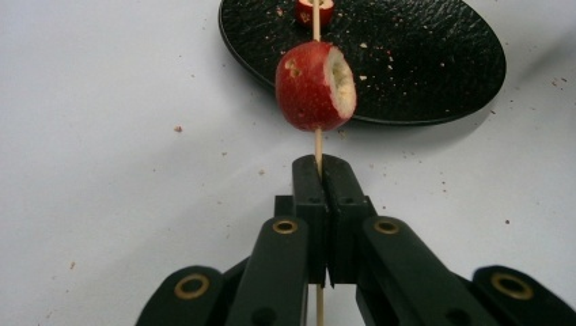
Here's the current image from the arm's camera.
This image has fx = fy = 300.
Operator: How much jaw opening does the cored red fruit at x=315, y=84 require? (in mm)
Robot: 24
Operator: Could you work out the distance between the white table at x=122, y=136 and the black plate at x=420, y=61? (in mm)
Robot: 207
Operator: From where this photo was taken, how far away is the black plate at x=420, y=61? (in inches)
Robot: 8.5
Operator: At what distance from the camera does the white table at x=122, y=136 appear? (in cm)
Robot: 16.6
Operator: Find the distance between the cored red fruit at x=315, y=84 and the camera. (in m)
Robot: 0.081
